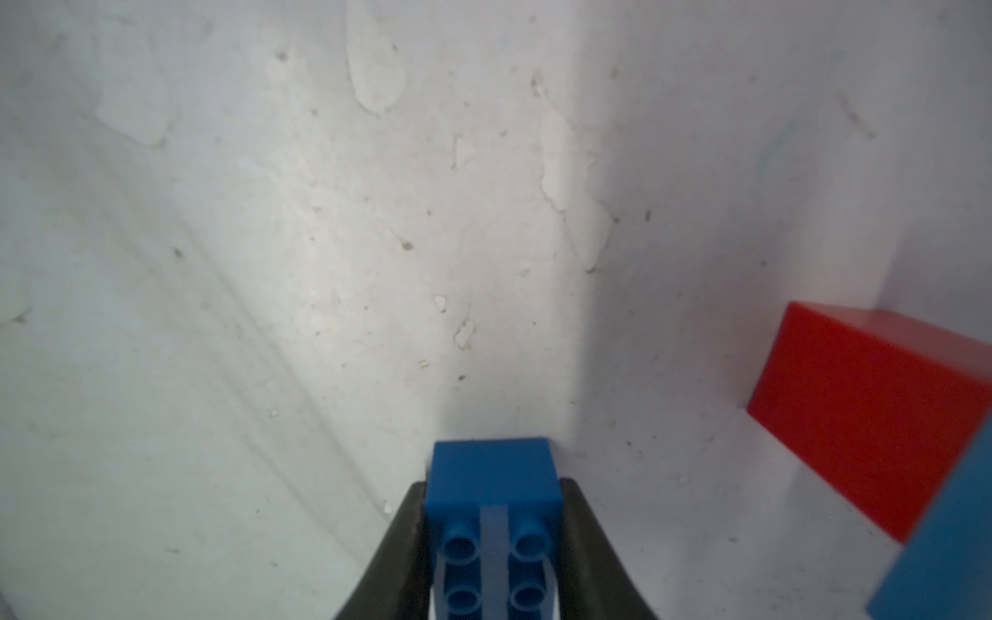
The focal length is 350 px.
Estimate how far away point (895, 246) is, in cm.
8.7
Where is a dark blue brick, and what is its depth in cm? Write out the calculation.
Pixel: (494, 466)
Endpoints: (430, 529), (558, 529)
Size in the image = 558 - 430 = 128 px
Actual size ~ 3.0 cm
Depth = focal length * actual size / size in the image = 350 * 3.0 / 128 = 8.2 cm
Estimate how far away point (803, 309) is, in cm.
8.6
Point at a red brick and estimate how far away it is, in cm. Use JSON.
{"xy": [869, 396], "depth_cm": 7.2}
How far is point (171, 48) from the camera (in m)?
0.065
